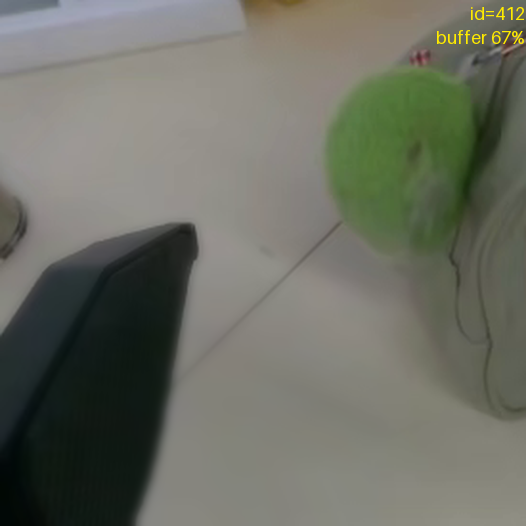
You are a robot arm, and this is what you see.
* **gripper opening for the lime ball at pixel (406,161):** 1.8 in.
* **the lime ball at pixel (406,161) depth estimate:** 8.6 in.
